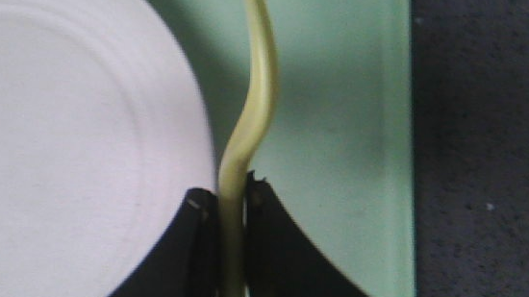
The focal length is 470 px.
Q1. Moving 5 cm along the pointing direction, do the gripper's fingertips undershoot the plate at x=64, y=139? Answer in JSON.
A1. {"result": true}

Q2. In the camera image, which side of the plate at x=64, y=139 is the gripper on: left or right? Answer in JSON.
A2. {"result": "right"}

